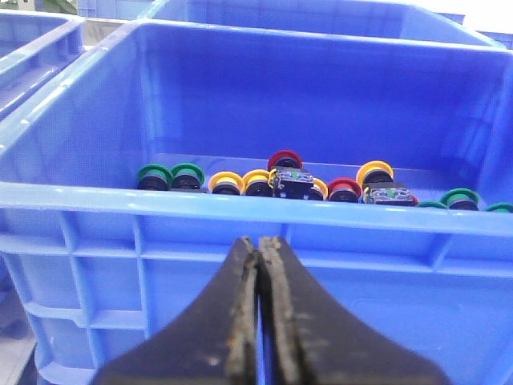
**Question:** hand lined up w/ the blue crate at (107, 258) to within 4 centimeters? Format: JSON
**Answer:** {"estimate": false}

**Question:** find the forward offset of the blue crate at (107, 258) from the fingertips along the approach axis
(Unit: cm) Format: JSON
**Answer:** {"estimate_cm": 6.4}

